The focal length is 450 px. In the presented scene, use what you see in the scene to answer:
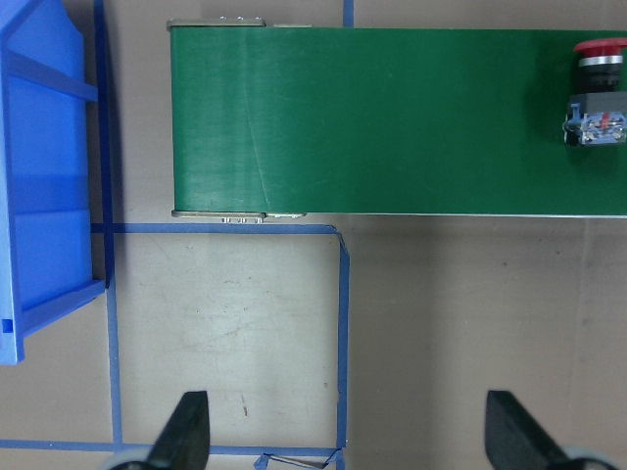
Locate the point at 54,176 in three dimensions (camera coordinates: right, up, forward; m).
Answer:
(-0.229, 0.050, 0.393)

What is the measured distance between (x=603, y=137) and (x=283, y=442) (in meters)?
0.42

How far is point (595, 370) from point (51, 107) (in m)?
0.58

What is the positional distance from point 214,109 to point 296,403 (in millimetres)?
309

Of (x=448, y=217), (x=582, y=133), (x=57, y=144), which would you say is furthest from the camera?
(x=448, y=217)

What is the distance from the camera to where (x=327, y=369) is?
0.47 metres

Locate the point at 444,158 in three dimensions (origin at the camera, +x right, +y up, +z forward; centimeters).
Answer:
(10.5, 6.3, 37.7)

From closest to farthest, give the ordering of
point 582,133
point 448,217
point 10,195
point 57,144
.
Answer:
point 10,195 < point 582,133 < point 57,144 < point 448,217

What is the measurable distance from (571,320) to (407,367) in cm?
17.4

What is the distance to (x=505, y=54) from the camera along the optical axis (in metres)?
0.37

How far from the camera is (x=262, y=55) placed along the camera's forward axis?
370 mm

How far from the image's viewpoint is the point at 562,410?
47.4 cm

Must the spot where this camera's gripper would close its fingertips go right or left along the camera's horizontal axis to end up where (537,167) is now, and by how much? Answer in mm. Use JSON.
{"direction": "right", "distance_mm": 171}

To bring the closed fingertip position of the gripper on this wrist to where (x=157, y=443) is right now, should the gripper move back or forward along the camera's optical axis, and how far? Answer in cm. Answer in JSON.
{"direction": "back", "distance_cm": 4.7}

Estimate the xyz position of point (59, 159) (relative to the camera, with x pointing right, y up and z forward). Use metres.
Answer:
(-0.228, 0.066, 0.399)

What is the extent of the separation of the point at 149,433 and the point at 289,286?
0.733 ft

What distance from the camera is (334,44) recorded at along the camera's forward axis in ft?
1.21

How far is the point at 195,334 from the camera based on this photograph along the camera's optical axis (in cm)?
47.3

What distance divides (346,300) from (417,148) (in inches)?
6.82

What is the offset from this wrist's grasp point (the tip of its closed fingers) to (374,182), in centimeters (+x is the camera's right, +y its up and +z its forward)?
(3.6, 10.2, 22.0)

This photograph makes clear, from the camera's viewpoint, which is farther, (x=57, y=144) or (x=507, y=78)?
(x=57, y=144)

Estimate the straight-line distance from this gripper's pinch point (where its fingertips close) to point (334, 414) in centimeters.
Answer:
34.7

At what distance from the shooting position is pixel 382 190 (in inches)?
14.99

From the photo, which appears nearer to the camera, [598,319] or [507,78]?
[507,78]

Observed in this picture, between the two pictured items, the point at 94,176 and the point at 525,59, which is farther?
the point at 94,176

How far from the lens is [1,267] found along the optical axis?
1.062ft

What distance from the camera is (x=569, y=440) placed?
478 mm
